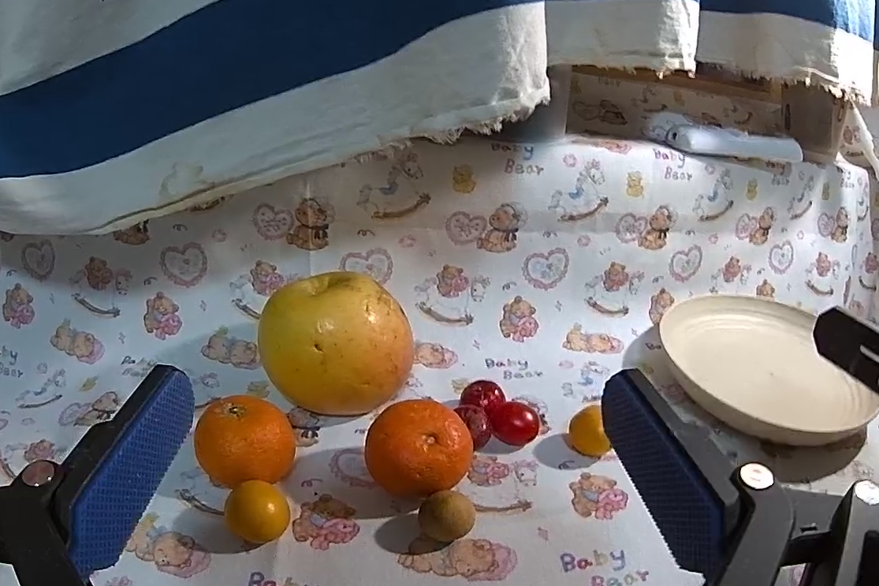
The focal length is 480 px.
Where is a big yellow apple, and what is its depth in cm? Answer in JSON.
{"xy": [336, 354], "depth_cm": 24.1}
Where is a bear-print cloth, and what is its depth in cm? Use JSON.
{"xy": [476, 571], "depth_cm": 16.3}
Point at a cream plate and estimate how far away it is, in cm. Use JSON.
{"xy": [768, 374], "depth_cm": 26.2}
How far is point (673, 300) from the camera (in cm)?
36.0
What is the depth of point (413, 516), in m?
0.195
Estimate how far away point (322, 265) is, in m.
0.332
